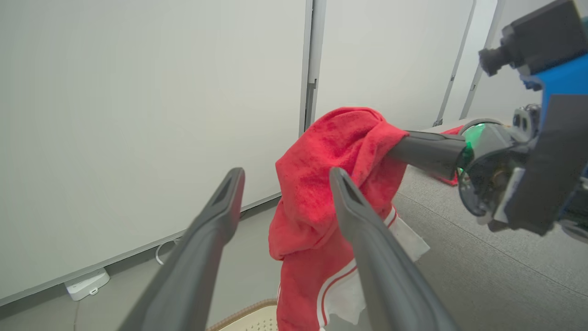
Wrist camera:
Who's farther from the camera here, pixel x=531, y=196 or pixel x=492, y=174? pixel x=492, y=174
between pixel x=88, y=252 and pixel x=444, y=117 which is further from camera pixel x=444, y=117
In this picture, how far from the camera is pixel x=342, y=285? about 21.0 cm
